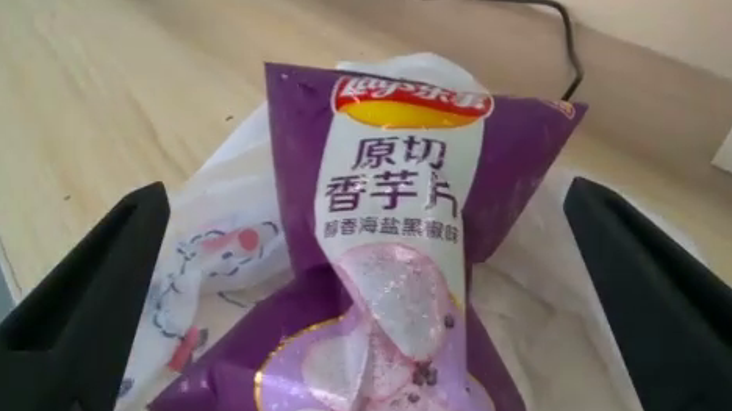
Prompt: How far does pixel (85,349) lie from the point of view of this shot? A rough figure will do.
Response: Estimated at 8 cm.

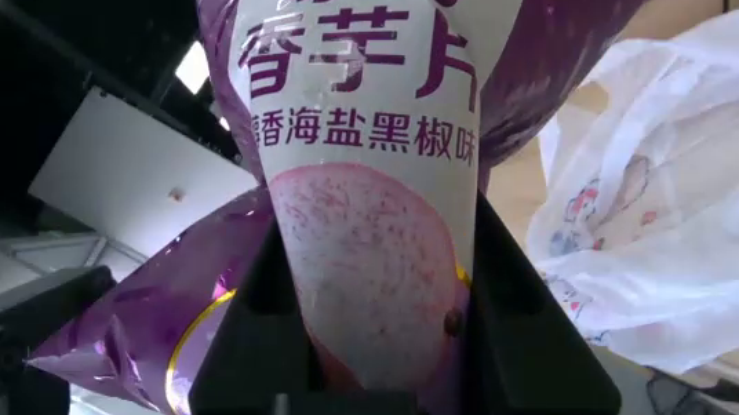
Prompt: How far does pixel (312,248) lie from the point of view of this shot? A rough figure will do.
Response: Estimated at 8 cm.

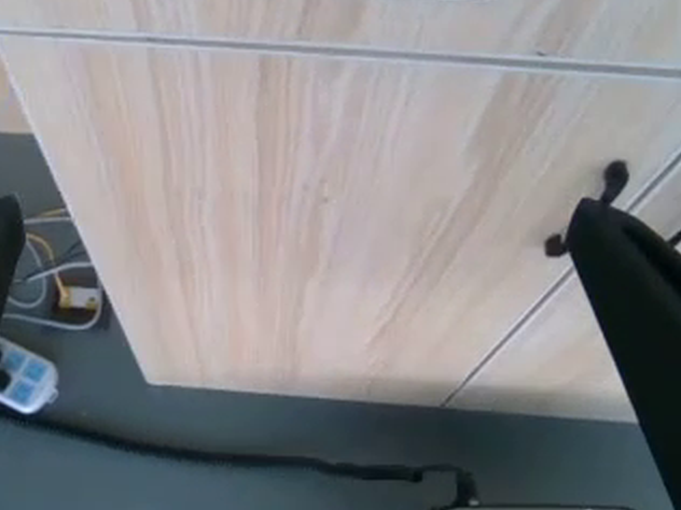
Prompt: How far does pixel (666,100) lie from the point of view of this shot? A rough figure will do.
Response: Estimated at 45 cm.

